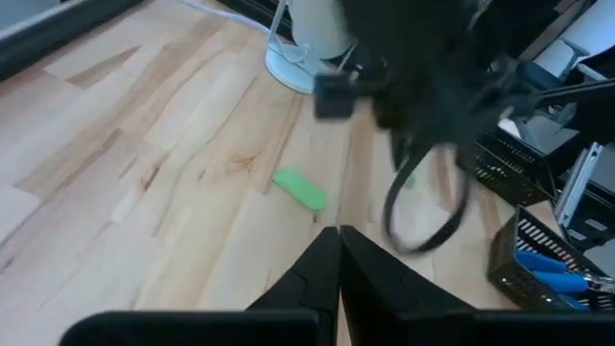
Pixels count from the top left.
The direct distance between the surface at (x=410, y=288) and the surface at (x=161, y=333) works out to 4.6 centimetres.
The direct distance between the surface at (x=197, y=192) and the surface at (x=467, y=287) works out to 31.1 centimetres.
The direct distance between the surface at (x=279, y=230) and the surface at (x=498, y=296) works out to 27.7 centimetres.
